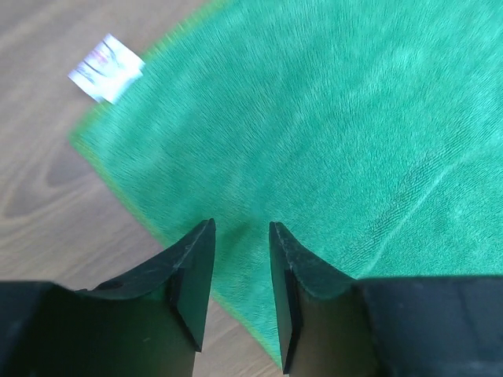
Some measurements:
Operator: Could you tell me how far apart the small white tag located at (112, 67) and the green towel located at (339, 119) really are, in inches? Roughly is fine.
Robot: 4 inches
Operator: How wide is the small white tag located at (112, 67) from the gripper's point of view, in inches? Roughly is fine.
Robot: 1 inch
